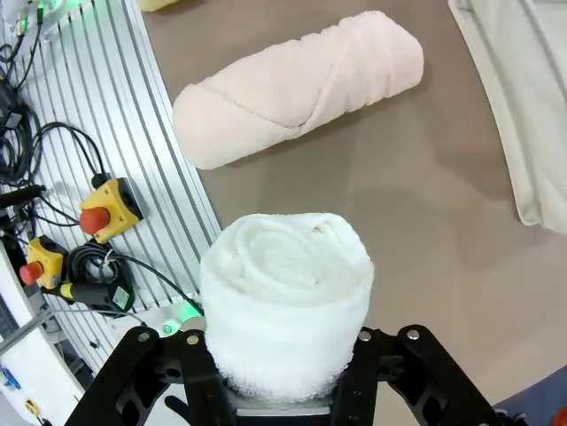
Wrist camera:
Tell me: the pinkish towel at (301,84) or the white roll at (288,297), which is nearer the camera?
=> The white roll.
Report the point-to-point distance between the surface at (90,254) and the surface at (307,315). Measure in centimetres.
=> Approx. 54.9 cm.
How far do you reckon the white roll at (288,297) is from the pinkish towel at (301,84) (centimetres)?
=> Approx. 19.7 cm.
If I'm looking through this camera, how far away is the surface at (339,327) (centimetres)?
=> Approx. 8.8 cm.
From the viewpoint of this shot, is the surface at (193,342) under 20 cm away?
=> Yes.
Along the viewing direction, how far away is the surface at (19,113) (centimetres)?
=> Approx. 45.1 cm.
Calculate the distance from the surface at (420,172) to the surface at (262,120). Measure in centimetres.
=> Approx. 16.7 cm.
